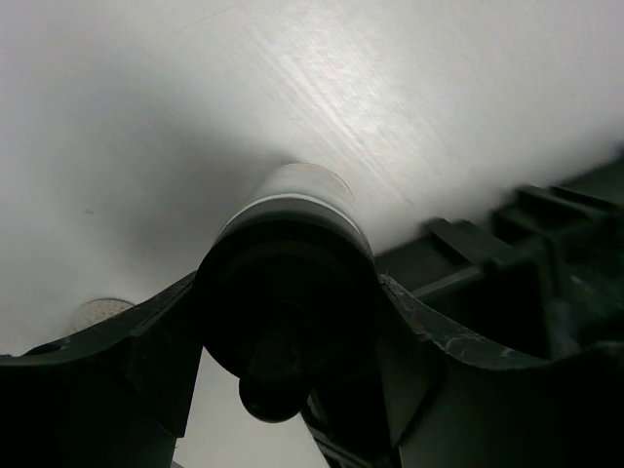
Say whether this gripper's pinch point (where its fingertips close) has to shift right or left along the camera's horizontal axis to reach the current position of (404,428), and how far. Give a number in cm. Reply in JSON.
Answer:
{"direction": "right", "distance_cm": 3.1}

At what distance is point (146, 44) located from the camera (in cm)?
22.4

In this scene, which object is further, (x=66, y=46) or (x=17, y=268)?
(x=17, y=268)

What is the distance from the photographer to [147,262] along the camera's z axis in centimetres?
26.8

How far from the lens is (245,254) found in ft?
0.382

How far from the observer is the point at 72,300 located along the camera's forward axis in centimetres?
27.2

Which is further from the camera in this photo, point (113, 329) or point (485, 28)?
point (485, 28)

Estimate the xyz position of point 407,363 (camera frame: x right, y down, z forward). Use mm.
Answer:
(26, 31, 96)

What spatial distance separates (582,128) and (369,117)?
156 millimetres

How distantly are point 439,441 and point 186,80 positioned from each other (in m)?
0.231

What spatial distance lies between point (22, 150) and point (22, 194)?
0.028 m

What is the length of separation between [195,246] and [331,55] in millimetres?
154

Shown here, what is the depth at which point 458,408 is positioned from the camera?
0.064 meters

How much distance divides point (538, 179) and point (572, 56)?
0.083 meters

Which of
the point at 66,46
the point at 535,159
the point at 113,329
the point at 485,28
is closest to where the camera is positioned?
the point at 113,329

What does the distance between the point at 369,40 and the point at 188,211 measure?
0.160 metres

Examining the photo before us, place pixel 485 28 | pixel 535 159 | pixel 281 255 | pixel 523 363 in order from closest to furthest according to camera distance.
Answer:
pixel 523 363
pixel 281 255
pixel 485 28
pixel 535 159

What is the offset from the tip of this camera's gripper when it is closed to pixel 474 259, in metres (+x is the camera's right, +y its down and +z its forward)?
(0.102, -0.004, 0.069)

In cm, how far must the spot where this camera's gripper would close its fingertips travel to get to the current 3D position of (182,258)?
14.5

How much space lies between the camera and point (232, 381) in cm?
30.9

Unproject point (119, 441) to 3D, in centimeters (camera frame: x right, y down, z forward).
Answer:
(-3.8, 4.2, 7.7)

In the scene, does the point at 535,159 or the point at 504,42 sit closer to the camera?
the point at 504,42

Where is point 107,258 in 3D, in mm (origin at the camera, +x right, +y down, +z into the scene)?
(-137, 15, 264)

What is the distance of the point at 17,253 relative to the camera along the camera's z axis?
10.11 inches

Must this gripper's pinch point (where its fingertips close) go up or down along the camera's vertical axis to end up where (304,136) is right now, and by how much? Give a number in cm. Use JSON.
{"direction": "up", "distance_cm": 8.3}

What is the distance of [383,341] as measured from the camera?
12.6 centimetres

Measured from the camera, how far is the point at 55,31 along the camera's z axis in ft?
0.712
